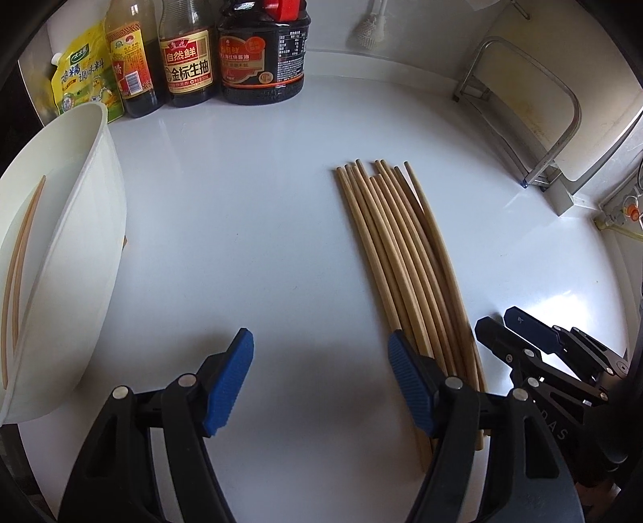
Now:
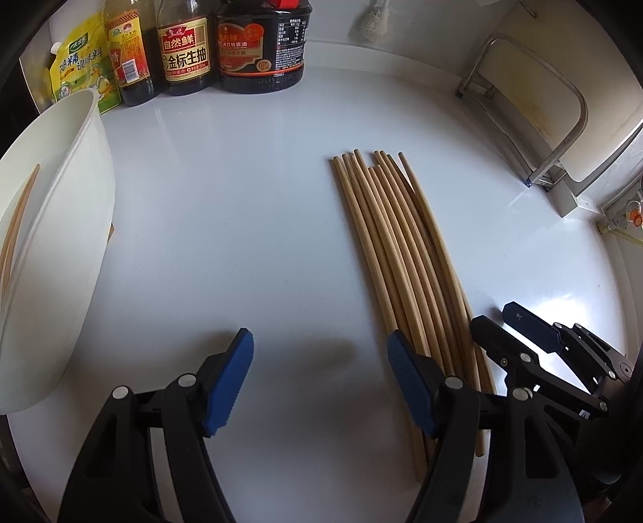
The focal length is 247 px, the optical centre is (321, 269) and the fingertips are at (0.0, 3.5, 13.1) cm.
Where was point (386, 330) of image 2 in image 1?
[389, 330]
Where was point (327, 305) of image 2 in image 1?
[333, 308]
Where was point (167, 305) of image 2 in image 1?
[180, 311]
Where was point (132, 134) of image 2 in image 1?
[137, 145]
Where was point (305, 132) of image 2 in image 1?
[307, 142]
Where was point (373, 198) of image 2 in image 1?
[375, 205]
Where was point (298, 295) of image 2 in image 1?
[305, 298]
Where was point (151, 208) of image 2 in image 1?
[162, 218]
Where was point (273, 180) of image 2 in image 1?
[278, 190]
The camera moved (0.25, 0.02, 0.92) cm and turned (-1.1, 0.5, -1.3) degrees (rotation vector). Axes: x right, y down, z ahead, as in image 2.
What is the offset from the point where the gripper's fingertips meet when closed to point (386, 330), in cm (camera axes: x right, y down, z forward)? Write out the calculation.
In image 1: (389, 330)
Lens distortion: small
Corrected for the turn = (389, 330) rotated by (1.1, -0.5, 1.3) degrees = (385, 326)
Parallax in y = 326 − 330 = -4 px, too small to triangulate
Depth by eye ≈ 13.6 cm
Right of the camera ≈ 3.7 cm
Down from the camera ≈ 3.5 cm
Offset = (right, down, depth) − fingertips = (3.7, 3.5, 13.6) − (0.0, 3.5, 13.1) = (3.7, 0.0, 0.5) cm
Is that point where the fingertips would close? maybe
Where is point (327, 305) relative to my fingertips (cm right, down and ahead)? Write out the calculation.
In image 1: (333, 308)
Lens distortion: small
Corrected for the turn = (333, 308) rotated by (1.1, -0.5, 1.3) degrees = (330, 303)
Parallax in x = 330 − 327 = 3 px, too small to triangulate
Depth by eye ≈ 13.7 cm
Right of the camera = (x − centre x) × depth ÷ focal length = (327 − 321) × 13.7 ÷ 247 = 0.3 cm
Down from the camera = (y − centre y) × depth ÷ focal length = (305 − 269) × 13.7 ÷ 247 = 2.0 cm
Offset = (right, down, depth) − fingertips = (0.3, 2.0, 13.7) − (0.0, 3.5, 13.1) = (0.3, -1.5, 0.6) cm
Is that point where the fingertips would close? maybe
